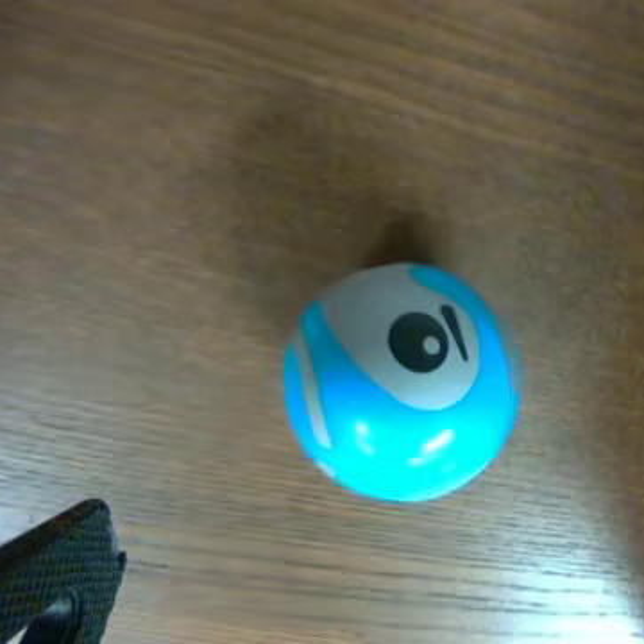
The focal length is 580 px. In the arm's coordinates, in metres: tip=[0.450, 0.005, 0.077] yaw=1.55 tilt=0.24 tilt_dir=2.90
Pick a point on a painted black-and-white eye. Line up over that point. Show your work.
Painted black-and-white eye: pixel (405, 331)
Going straight down, the gripper lands at: (388, 448)
Error right in the picture: about 0.004 m
Error up in the picture: about 0.024 m
Picture right, in the arm's axes = (cos(yaw), sin(yaw)) = (cos(1.55), sin(1.55)) = (0.021, 1.000)
Picture up, in the arm's axes = (-sin(yaw), cos(yaw)) = (-1.000, 0.021)
Move = error right * picture right + error up * picture up = 0.004 * (0.021, 1.000) + 0.024 * (-1.000, 0.021) = (-0.024, 0.005) m
Goal = tip + move = (0.450, 0.005) + (-0.024, 0.005) = (0.426, 0.010) m
Distance to move = sqrt((-0.024)^2 + 0.005^2) = 0.025 m
Lined up to begin with (within 0.02 m)? 0.025 >= 0.02, so no
